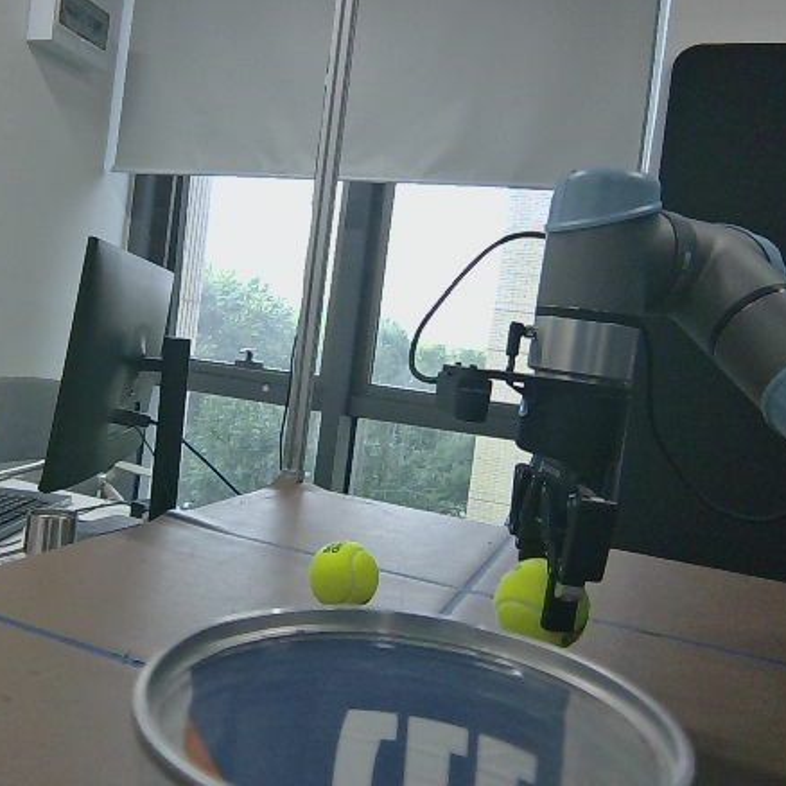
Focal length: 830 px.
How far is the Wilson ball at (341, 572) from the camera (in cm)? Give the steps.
True size ≈ 6.4 cm
Opposite edges: (309, 572), (377, 572)
Apparent size = 377 - 309 = 68 px
Distance = focal length * true size / apparent size = 830 * 6.4 / 68 = 78.1 cm
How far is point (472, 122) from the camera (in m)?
2.518
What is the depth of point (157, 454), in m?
1.247
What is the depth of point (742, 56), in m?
2.184
